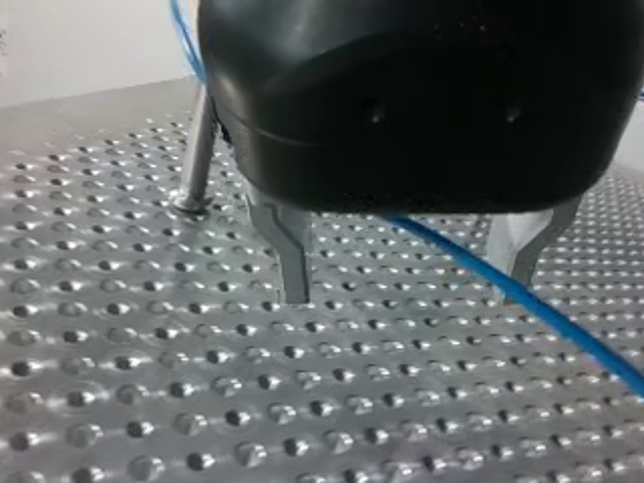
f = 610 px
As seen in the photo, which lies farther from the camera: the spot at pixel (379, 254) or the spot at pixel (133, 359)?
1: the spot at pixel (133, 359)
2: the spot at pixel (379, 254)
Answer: 2: the spot at pixel (379, 254)
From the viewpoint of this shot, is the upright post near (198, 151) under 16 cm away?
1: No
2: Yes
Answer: 1: No
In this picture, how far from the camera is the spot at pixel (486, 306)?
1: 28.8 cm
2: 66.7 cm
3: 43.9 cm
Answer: 1: 28.8 cm
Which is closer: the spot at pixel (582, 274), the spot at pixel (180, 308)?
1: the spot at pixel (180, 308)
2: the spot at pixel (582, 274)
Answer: 1: the spot at pixel (180, 308)
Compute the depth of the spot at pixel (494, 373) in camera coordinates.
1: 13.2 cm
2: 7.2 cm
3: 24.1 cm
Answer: 3: 24.1 cm
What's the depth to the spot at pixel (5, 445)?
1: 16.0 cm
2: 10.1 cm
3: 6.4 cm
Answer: 1: 16.0 cm
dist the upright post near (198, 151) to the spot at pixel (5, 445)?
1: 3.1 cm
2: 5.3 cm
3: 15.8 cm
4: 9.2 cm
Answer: 3: 15.8 cm
